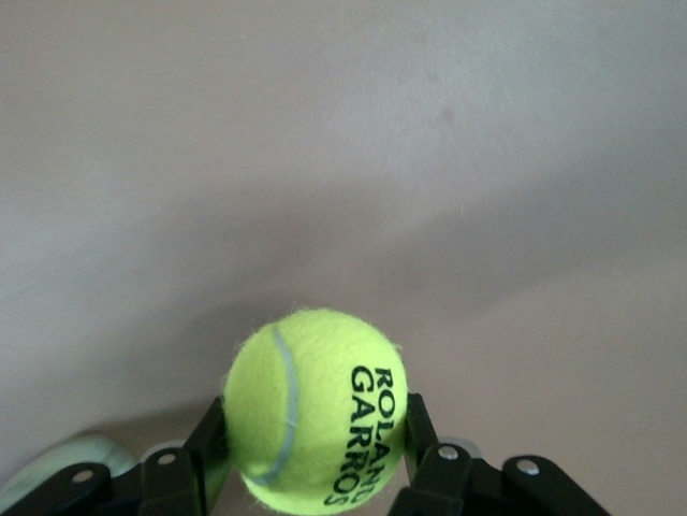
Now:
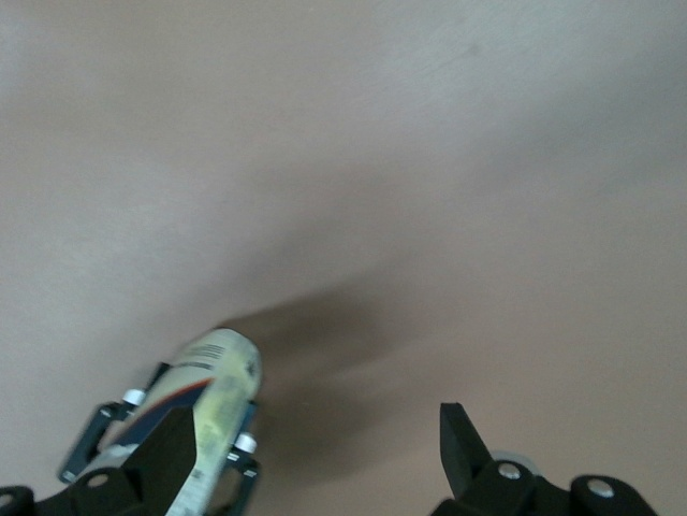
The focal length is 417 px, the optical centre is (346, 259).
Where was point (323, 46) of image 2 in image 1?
[255, 84]
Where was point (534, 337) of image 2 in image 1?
hidden
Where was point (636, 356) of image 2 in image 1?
out of view
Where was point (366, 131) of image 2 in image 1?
[302, 199]
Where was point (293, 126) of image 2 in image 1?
[206, 181]
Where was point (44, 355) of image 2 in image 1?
out of view
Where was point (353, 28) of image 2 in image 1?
[297, 67]
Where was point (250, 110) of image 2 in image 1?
[149, 153]
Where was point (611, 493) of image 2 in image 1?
on the gripper
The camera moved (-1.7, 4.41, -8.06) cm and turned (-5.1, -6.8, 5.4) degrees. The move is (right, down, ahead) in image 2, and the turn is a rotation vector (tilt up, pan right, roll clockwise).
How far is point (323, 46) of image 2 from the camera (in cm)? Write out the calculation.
Same point in image 1: (255, 84)
Lens distortion: small
With the camera's turn undone = (255, 84) rotated by (5.1, 6.8, -5.4) degrees = (285, 50)
Disparity in x = 285 - 323 = -38 px
Pixels from centre = 285 - 346 = -61 px
Depth = (focal length · move right - pixels from centre · move ahead) / disparity = (417 · (-1.7) - (-61) · (-8.06)) / (-38) = (-708.9 - 491.66) / (-38) = -1200.56 / (-38) = 31.6 cm
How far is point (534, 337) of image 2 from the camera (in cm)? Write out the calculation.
Same point in image 1: hidden, so can't triangulate
Depth ≈ 37.5 cm
